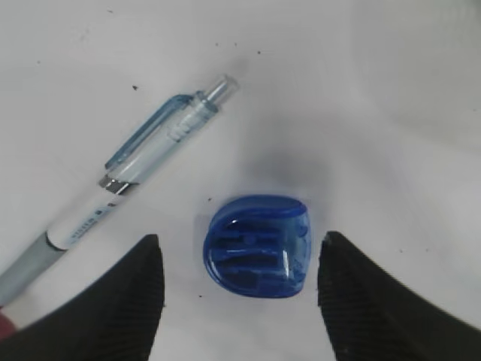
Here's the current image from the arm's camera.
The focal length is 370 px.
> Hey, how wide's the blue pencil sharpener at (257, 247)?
About 1.6 in.
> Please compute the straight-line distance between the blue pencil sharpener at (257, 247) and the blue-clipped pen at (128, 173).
About 2.2 in.
